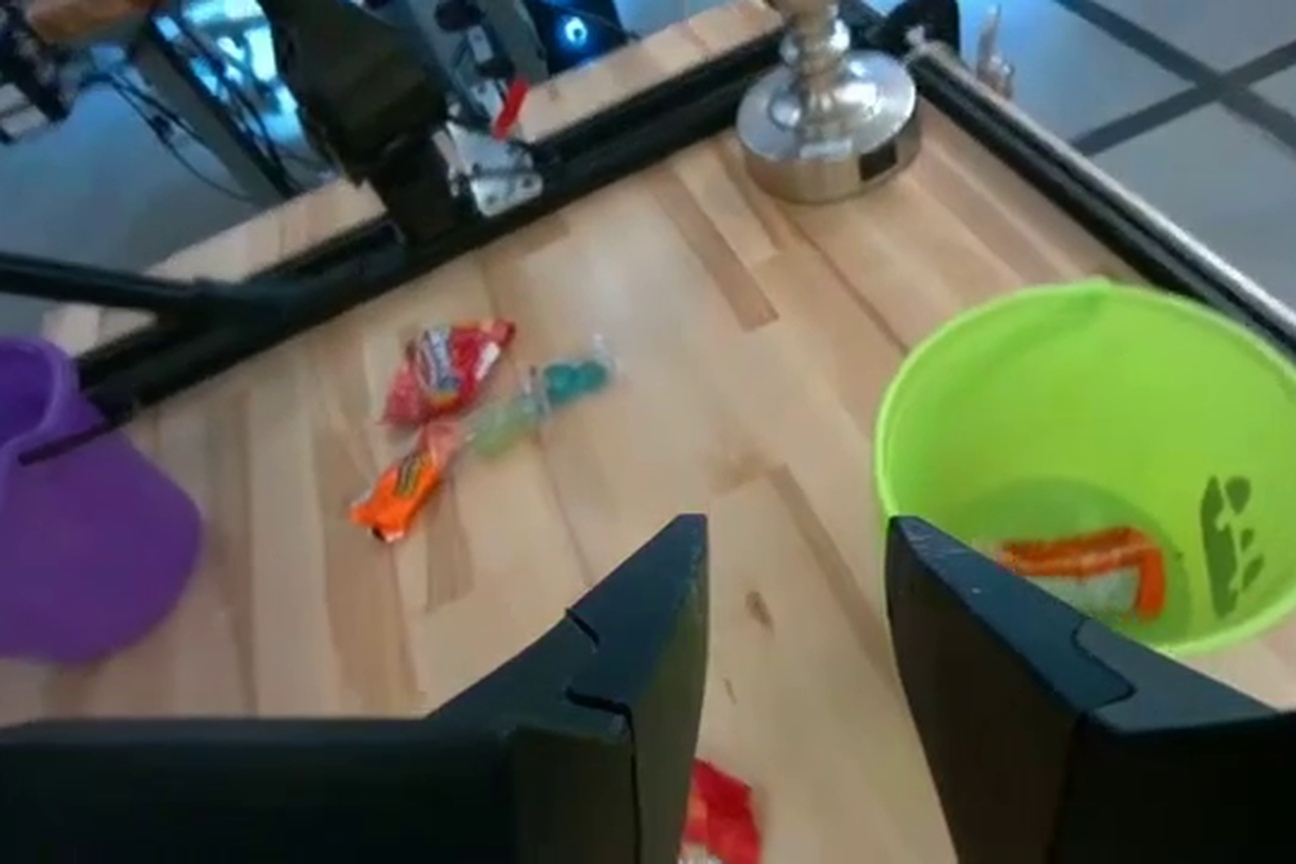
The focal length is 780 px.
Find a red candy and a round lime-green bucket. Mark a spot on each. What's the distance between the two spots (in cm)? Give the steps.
Red candy: at (454, 349), depth ≈ 50.3 cm
Round lime-green bucket: at (1090, 411), depth ≈ 33.9 cm
Gap across the image ≈ 34.0 cm
Depth gap = 50.3 − 33.9 = 16.4 cm
Distance = √(gap across the image² + depth gap²) = √(34.0² + 16.4²) = 37.7 cm
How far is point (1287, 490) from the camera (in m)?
0.264
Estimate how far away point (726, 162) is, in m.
0.586
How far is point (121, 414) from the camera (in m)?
0.569
